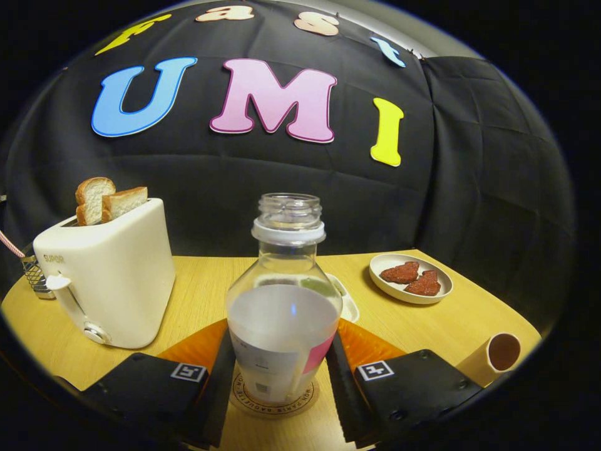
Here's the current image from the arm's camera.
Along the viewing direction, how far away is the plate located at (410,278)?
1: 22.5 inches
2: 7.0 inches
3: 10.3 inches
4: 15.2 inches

4: 15.2 inches

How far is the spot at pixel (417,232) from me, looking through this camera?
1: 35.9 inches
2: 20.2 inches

1: 35.9 inches

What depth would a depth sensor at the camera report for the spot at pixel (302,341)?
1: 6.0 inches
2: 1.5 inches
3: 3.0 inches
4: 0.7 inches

3: 3.0 inches

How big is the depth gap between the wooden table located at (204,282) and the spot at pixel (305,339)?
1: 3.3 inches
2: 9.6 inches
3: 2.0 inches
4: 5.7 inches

2: 9.6 inches

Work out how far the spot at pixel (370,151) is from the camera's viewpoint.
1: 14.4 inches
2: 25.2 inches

2: 25.2 inches

